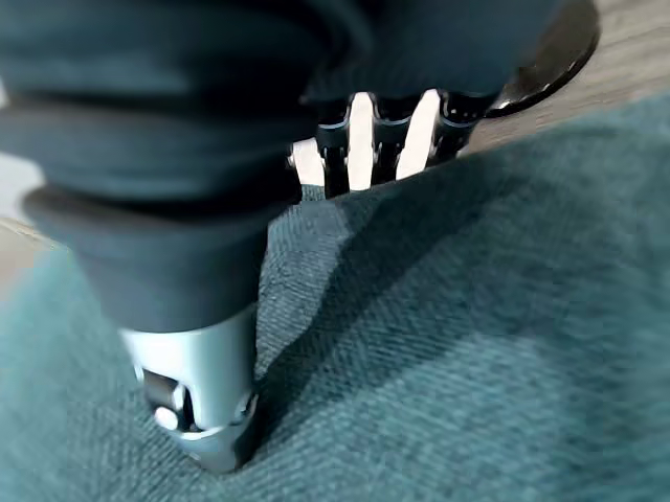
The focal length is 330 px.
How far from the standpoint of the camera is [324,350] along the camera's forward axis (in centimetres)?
8.4

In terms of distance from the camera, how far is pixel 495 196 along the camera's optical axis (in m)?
0.092

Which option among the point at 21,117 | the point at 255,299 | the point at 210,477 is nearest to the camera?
the point at 21,117

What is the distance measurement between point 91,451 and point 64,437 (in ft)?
0.067

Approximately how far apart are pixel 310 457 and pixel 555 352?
2.28 inches

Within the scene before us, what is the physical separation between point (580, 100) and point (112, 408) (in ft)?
2.828

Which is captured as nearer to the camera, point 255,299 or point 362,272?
point 255,299

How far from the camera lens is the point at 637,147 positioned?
0.093 m

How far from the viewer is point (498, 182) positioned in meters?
0.094

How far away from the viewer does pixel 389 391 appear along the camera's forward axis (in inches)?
2.96

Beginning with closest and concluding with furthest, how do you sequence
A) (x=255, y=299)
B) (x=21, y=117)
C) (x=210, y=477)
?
(x=21, y=117), (x=255, y=299), (x=210, y=477)

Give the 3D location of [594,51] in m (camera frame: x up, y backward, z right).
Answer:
(0.431, -0.647, 0.546)

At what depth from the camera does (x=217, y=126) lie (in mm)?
40

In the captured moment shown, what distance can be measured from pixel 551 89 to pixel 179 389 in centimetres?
86.8

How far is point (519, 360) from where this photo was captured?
6.9 cm

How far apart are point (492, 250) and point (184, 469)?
0.101m

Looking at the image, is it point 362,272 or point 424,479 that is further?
point 362,272

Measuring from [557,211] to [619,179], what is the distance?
0.66 inches

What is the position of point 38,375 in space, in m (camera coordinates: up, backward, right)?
(-0.049, -0.147, -0.127)

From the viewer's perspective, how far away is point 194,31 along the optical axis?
35mm

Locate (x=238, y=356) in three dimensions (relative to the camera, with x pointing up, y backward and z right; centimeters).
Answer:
(-1.7, -6.2, -1.6)

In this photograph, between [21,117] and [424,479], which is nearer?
[21,117]

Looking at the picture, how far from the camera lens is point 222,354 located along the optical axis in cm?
6.0
